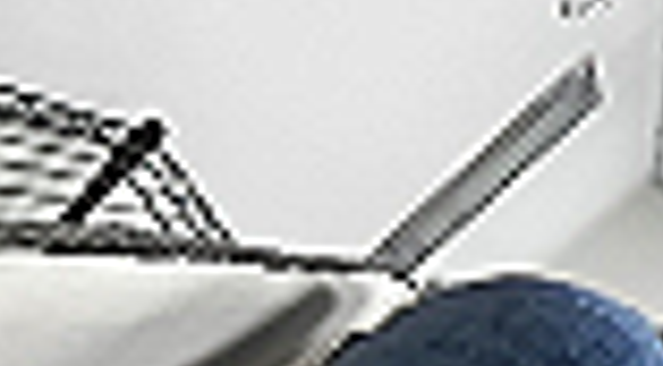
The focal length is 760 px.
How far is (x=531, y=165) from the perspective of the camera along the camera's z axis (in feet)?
7.408

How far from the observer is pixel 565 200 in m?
3.048

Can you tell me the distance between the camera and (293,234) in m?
1.486

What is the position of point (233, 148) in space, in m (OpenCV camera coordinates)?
(-0.141, -0.048, 1.090)

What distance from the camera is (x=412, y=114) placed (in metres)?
1.393

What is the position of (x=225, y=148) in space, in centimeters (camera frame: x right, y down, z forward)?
(-15.2, -4.8, 107.6)

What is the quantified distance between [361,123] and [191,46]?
1.596ft

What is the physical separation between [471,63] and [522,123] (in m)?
0.535

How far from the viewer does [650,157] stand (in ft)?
11.711

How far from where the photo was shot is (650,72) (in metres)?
2.307

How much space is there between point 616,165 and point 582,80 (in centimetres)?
140.9

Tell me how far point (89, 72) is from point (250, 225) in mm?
609

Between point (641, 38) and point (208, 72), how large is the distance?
4.657 feet

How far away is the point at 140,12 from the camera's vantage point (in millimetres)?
756

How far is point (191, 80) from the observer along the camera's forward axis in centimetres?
89.2

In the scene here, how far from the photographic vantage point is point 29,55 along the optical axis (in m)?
0.702

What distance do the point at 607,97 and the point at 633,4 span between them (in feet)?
1.842

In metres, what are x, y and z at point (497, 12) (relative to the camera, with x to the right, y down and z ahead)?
(0.271, -0.280, 1.289)
